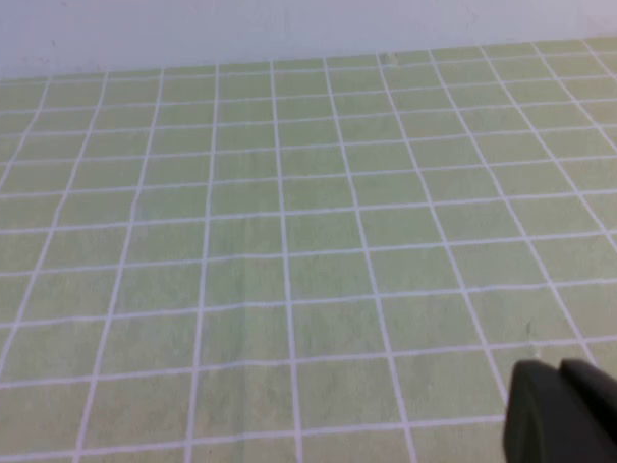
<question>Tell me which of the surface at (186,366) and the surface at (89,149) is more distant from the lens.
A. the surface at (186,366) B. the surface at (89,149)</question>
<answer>B</answer>
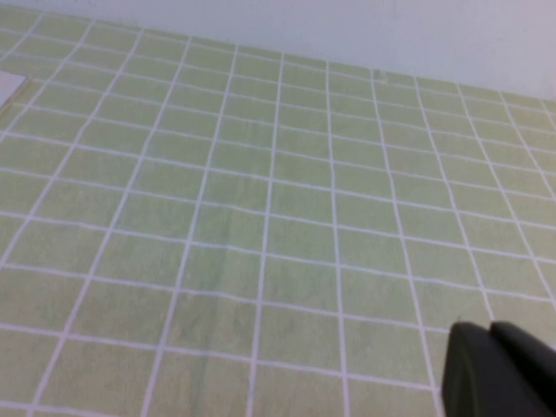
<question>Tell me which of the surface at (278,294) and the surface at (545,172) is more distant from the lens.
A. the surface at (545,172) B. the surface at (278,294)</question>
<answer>A</answer>
